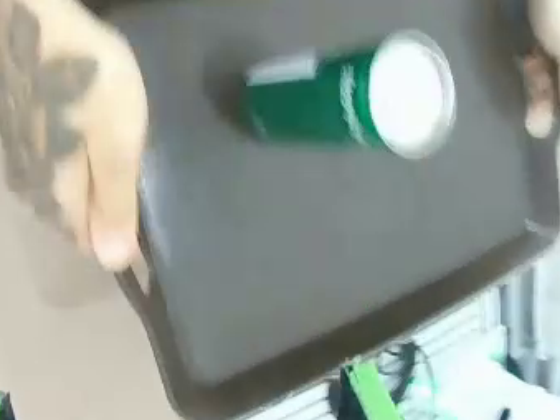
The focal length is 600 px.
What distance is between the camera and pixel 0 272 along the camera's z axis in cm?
52.8

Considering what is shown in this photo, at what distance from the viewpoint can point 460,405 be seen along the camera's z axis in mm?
996

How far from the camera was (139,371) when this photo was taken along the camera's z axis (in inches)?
24.24

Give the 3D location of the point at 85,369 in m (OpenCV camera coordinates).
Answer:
(-0.200, 0.167, 0.585)

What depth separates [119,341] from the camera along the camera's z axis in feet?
1.967

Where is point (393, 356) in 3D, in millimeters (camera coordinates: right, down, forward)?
(197, 245, 984)

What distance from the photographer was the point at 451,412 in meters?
1.003

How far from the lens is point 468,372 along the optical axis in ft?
3.378

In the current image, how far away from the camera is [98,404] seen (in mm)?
598

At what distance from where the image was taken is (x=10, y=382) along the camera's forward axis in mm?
548

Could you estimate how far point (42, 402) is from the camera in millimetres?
568
